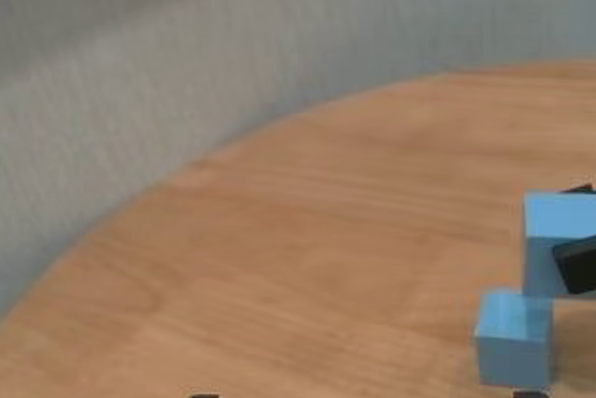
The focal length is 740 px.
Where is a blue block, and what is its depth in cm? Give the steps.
Location: (513, 325)
Edge pixels: (513, 291), (513, 385)
Span in the image = 385 - 291 = 94 px
Actual span: about 4.0 cm
Distance from the camera = focal length * actual span / span in the image = 740 * 4.0 / 94 = 31.5 cm
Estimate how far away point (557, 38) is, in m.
0.855
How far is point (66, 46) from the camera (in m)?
0.479
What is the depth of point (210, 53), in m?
0.552
